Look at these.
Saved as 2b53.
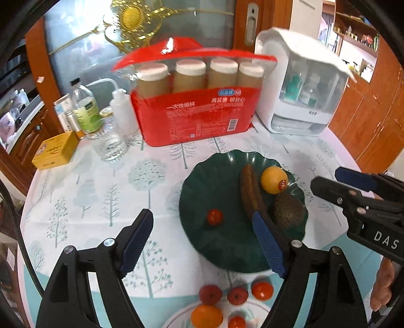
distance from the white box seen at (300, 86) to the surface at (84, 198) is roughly 58.9 centimeters
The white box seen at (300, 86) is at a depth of 29.6 centimeters.
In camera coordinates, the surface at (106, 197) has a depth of 27.8 centimeters.
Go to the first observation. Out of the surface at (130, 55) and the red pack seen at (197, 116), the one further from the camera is the red pack seen at (197, 116).
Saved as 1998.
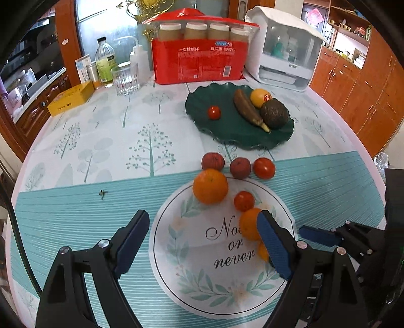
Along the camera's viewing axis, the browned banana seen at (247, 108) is 27.8 centimeters out.
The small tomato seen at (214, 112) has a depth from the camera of 28.8 centimeters.
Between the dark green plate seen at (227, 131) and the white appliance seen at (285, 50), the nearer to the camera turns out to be the dark green plate.
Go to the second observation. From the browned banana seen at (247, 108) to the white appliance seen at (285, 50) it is 34.9 centimeters.
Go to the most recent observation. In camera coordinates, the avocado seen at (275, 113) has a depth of 26.0 centimeters.
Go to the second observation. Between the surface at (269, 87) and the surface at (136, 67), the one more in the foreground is the surface at (136, 67).
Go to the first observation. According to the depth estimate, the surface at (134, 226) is 8.6 centimeters from the camera.
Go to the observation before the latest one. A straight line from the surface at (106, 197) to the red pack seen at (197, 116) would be 25.6 centimeters long.
